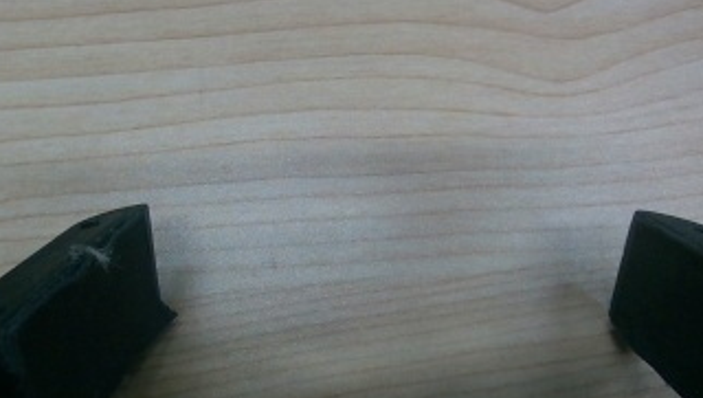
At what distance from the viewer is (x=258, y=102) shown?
12.0 cm

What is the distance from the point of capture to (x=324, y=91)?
0.398 feet

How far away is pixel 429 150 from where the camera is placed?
4.50 inches

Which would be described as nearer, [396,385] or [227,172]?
[396,385]

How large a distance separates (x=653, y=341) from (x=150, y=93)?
0.391ft

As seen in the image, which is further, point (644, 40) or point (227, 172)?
point (644, 40)

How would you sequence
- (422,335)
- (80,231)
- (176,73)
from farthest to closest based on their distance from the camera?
(176,73), (422,335), (80,231)

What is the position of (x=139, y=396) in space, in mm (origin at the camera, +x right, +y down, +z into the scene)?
(-41, 38, 89)

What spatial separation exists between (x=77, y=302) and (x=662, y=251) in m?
0.085

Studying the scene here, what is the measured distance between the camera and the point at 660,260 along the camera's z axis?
0.074 m

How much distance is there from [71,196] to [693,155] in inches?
5.75

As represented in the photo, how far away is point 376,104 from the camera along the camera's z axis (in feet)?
0.393

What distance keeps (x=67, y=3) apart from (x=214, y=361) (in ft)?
0.362

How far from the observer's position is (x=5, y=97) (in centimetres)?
11.9

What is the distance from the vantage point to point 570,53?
0.129 metres

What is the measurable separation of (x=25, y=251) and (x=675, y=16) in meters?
0.176

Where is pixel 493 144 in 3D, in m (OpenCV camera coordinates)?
(0.034, -0.013, 0.115)

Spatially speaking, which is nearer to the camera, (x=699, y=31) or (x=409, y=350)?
(x=409, y=350)

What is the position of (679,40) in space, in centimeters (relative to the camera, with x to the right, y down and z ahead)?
(8.9, -4.3, 13.2)

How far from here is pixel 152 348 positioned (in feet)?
0.305

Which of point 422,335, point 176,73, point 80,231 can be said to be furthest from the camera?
point 176,73

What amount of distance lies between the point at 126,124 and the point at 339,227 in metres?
0.059

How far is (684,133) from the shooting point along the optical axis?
0.118 m
